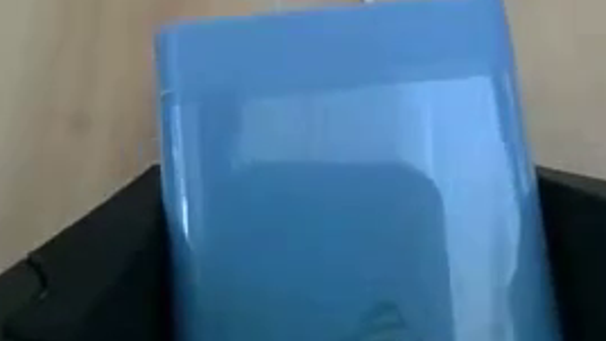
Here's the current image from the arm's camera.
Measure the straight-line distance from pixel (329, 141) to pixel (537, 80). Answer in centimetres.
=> approx 5 cm
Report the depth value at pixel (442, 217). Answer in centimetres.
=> Its depth is about 8 cm.
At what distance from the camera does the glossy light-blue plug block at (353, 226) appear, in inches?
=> I'd estimate 3 in.
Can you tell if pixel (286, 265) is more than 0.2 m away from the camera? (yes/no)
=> no
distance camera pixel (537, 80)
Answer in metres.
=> 0.11 m, roughly.
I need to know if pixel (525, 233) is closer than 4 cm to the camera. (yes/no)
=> no
